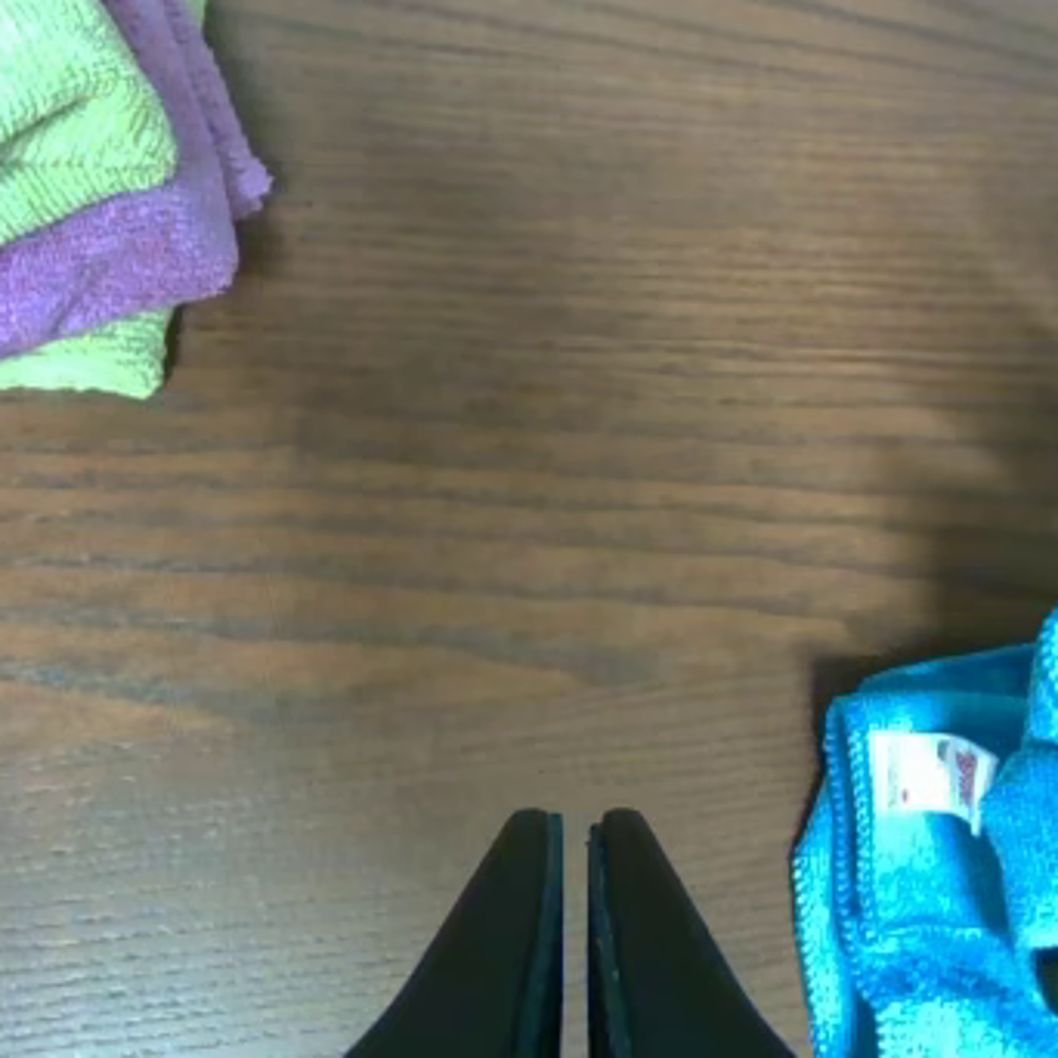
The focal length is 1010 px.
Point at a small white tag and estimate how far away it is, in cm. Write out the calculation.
Position in the image: (926, 765)
Opposite edges: (919, 811), (937, 733)
Span in pixels = sqrt((937 - 919)**2 + (811 - 733)**2) = 80 px
Physical span ~ 1.9 cm
Distance = focal length * physical span / span in pixels = 1010 * 1.9 / 80 = 24.0 cm
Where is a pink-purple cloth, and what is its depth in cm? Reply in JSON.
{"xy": [137, 255], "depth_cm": 20.3}
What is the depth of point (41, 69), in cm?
16.1
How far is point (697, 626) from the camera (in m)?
0.28
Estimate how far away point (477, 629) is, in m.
0.26
